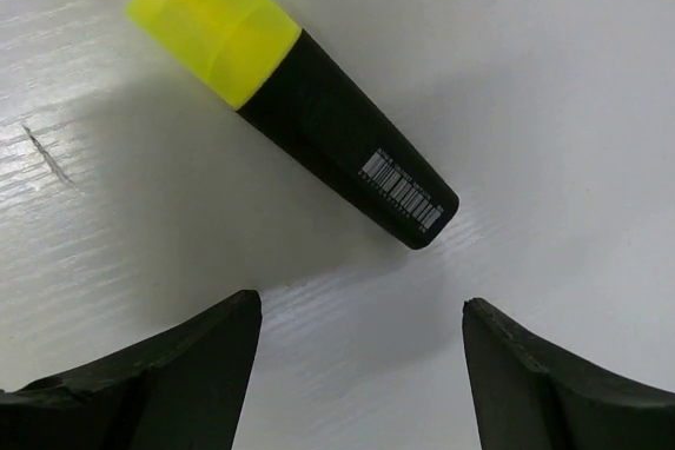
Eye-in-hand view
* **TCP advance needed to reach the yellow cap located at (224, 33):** 2.7 centimeters.
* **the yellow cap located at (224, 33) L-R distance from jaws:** 3.0 centimeters left.
